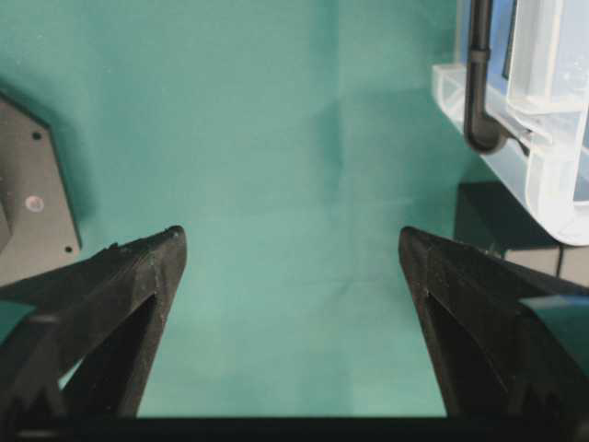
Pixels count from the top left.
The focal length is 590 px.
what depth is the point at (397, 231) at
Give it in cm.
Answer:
41.7 centimeters.
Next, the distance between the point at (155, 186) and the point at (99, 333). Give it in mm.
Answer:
289 millimeters.
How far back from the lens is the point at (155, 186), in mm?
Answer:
387 millimeters.
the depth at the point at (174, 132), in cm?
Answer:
37.0 centimeters.
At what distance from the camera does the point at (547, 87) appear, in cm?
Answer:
20.8 centimeters.
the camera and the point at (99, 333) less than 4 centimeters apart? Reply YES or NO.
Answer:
NO.
